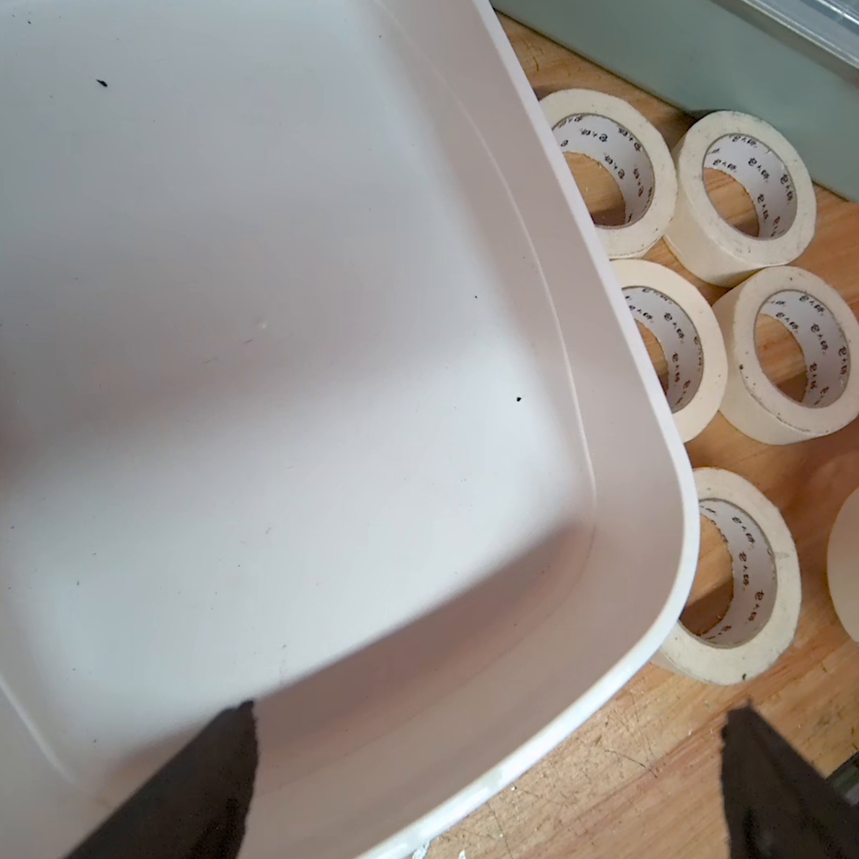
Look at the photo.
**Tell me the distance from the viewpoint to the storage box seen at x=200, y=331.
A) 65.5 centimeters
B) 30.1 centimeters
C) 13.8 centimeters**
B

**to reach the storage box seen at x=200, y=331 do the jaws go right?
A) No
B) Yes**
A

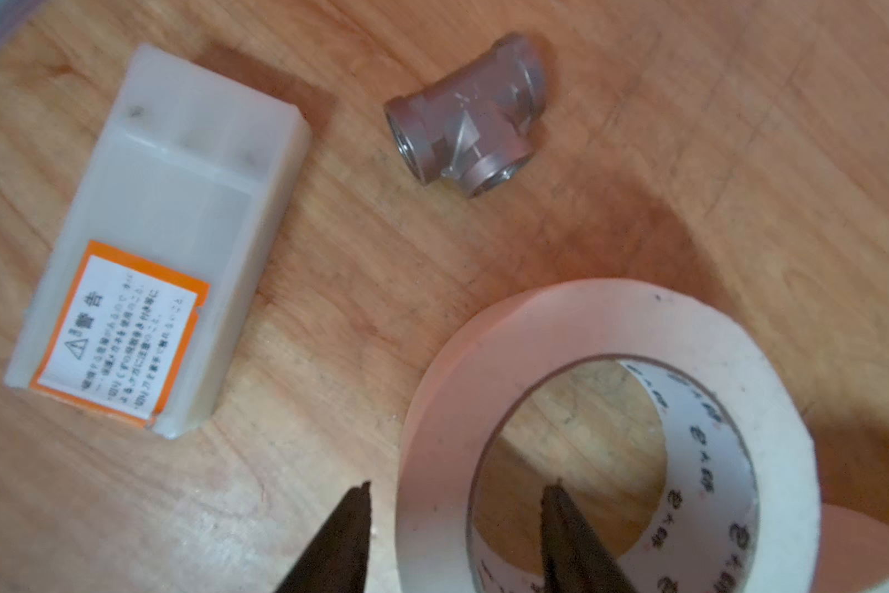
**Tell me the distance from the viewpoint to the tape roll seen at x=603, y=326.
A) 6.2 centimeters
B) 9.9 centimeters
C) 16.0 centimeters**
B

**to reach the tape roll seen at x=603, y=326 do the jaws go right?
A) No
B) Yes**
B

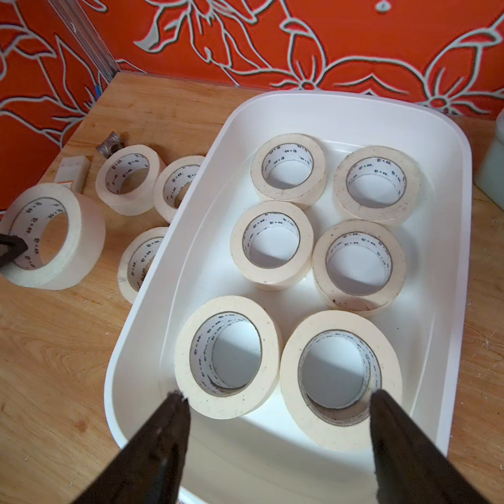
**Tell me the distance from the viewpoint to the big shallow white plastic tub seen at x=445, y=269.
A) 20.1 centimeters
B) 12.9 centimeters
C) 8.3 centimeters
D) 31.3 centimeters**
D

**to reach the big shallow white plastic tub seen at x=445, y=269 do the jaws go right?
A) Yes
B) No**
A

